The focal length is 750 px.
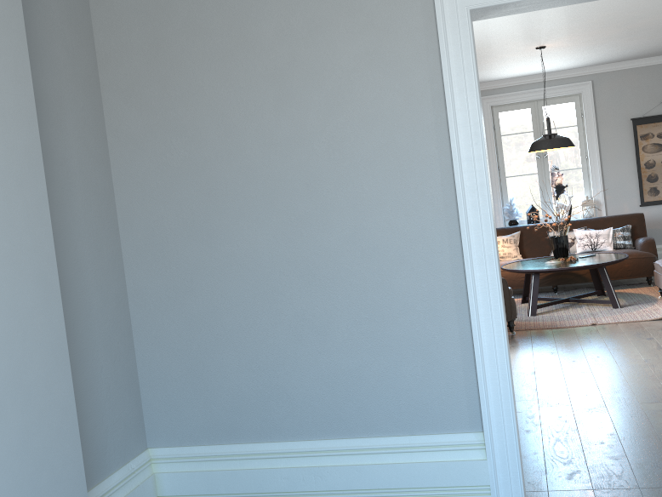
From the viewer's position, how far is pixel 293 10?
3.17 meters

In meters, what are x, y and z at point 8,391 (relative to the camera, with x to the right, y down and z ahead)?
(-0.93, 0.41, 2.21)

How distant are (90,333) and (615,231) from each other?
7342 millimetres

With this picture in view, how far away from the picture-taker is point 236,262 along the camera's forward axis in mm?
3322

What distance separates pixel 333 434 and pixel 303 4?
1.84 meters

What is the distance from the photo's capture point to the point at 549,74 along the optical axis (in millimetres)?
9726

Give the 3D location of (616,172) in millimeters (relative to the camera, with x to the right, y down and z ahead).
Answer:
(3698, -987, 9685)

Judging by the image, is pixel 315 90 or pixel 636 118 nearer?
pixel 315 90

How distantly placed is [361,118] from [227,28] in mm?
709

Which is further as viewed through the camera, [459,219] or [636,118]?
[636,118]

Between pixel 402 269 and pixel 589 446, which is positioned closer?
pixel 402 269

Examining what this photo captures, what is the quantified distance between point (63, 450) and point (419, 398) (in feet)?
4.70

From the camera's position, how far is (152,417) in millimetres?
3478

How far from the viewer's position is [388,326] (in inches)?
125

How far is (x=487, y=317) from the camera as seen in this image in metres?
3.06

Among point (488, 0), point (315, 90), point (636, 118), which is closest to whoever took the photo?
point (488, 0)

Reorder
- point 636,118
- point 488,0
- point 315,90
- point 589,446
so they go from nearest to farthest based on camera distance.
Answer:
point 488,0 → point 315,90 → point 589,446 → point 636,118

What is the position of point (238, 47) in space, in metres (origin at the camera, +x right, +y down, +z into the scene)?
(-0.40, -0.87, 3.24)

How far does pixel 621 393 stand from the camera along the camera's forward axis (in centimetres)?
462

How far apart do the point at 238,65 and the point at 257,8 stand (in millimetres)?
253

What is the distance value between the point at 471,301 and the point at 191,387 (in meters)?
1.32

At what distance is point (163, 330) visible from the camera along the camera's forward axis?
3.43 metres

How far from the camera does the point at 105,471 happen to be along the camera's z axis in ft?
10.3
